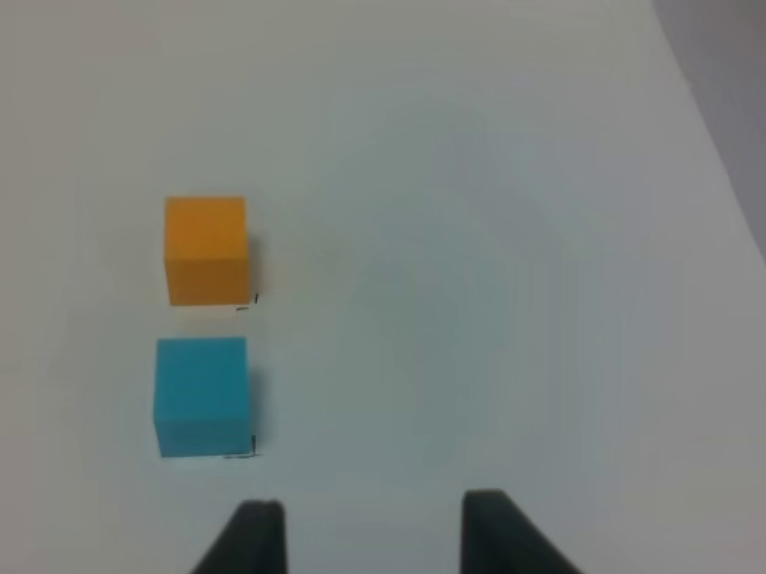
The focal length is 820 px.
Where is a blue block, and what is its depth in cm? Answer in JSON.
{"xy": [203, 396], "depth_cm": 35.5}
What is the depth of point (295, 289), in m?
0.440
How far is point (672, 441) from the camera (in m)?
0.398
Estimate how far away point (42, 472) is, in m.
0.371
